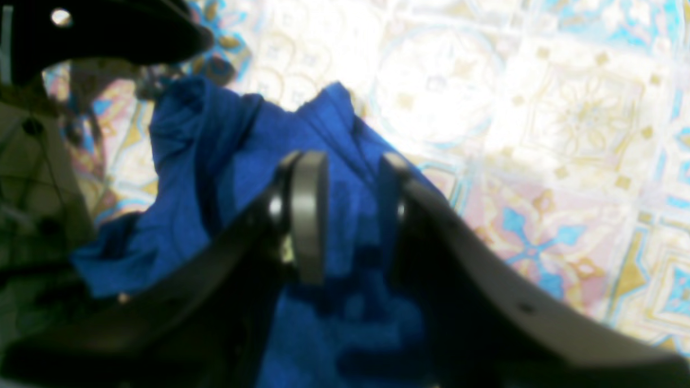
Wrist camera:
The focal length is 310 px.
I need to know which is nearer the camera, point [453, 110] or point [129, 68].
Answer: Point [453, 110]
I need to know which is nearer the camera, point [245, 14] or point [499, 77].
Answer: Point [499, 77]
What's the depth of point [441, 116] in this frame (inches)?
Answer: About 7.9 inches
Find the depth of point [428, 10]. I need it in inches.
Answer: About 8.1 inches
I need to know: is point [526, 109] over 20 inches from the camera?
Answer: No
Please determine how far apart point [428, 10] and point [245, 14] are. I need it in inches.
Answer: About 5.2 inches
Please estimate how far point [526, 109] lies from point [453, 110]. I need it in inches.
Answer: About 1.7 inches
